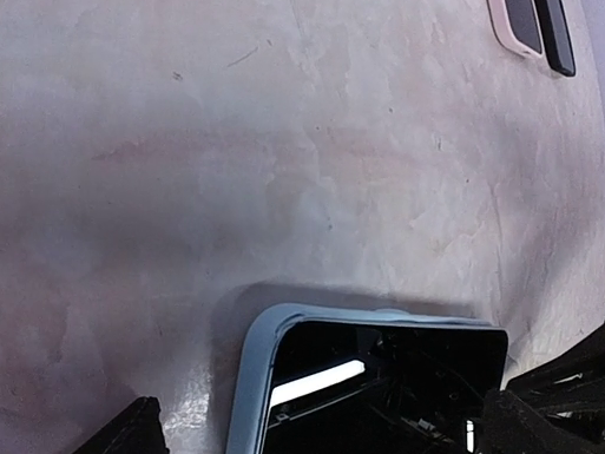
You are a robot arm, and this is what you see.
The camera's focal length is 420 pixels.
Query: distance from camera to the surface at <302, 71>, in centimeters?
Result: 13.2 centimeters
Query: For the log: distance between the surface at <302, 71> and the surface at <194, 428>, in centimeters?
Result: 11.6 centimeters
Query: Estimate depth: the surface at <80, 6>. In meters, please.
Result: 0.086 meters
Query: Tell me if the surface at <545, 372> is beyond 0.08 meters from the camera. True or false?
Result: true
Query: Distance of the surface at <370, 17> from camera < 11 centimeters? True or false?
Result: false
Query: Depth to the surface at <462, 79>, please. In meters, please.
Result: 0.203 meters
